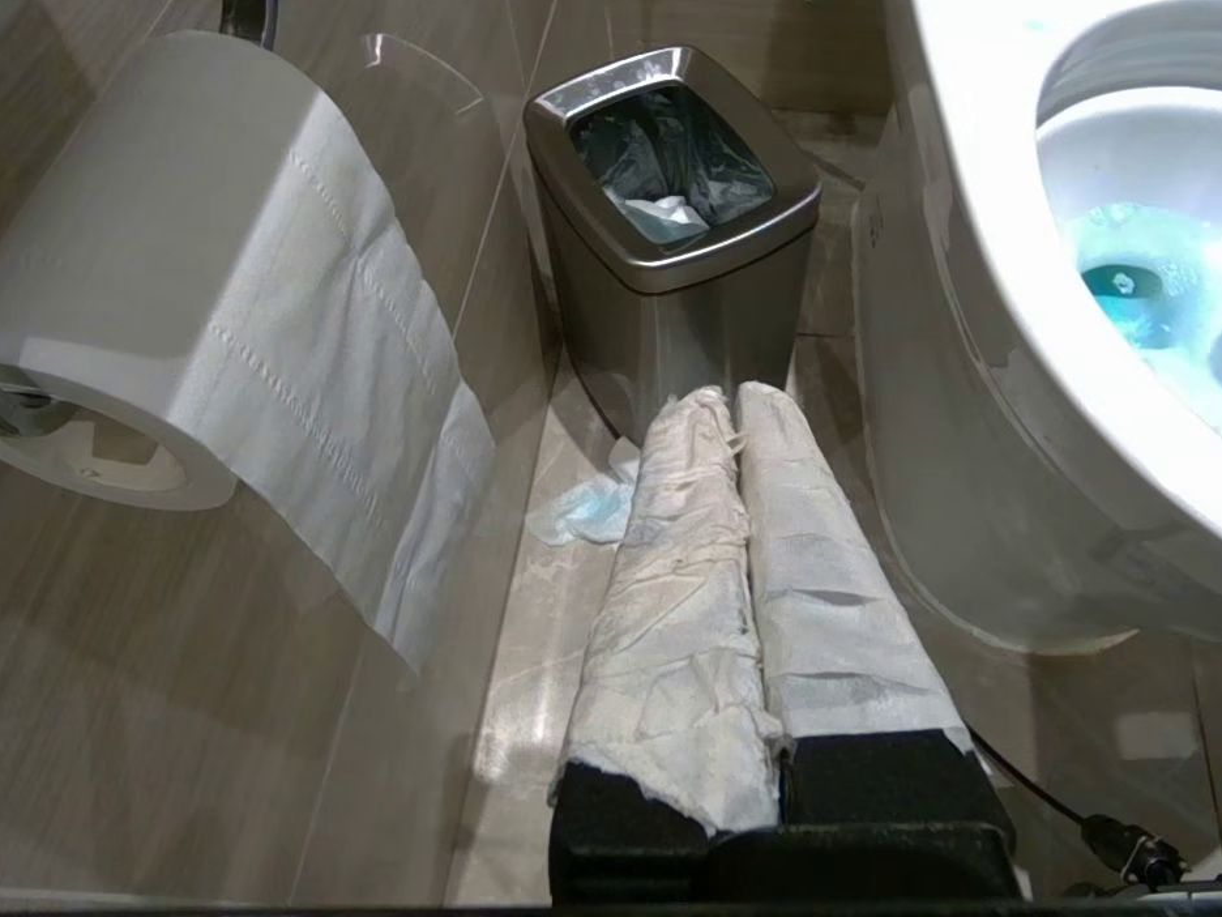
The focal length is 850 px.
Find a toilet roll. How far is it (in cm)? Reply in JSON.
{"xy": [204, 277], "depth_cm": 19.0}
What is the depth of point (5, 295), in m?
0.177
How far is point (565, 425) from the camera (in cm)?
89.0
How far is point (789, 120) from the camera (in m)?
1.180
